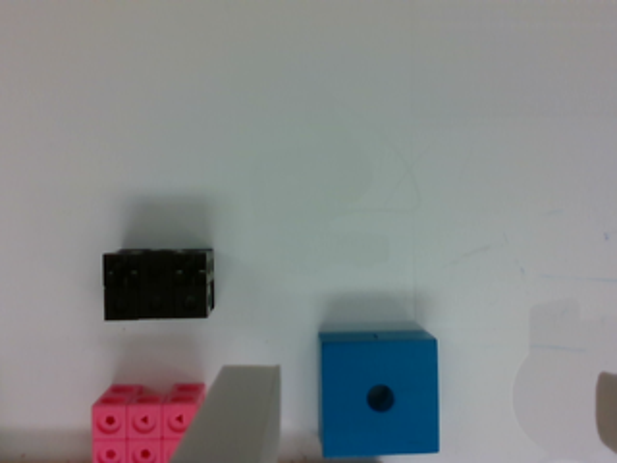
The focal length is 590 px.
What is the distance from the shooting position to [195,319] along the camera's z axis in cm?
37.6

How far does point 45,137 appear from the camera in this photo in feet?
1.21

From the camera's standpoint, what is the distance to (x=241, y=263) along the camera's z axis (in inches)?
14.82

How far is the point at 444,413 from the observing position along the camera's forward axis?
38.7 centimetres

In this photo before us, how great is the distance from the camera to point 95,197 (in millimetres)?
371

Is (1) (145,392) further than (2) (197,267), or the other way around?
(1) (145,392)

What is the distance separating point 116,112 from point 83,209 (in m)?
0.06

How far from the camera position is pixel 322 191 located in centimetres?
37.7

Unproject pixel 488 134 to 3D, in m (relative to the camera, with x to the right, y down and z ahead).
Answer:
(0.115, -0.062, 0.381)

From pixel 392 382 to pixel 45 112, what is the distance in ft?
0.88

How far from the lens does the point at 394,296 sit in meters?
0.38

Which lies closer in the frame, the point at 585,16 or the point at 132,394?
the point at 132,394

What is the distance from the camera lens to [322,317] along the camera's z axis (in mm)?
380

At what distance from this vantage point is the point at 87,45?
0.37 metres

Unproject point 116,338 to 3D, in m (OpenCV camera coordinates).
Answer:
(-0.122, 0.068, 0.374)

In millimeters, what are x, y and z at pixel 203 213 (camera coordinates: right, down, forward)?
(-68, -11, 374)

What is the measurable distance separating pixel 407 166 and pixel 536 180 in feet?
0.28

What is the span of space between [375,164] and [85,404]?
0.24 metres

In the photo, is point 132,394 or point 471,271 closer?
point 132,394

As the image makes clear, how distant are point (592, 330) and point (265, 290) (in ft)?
0.71

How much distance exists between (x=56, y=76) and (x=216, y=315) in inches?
7.00
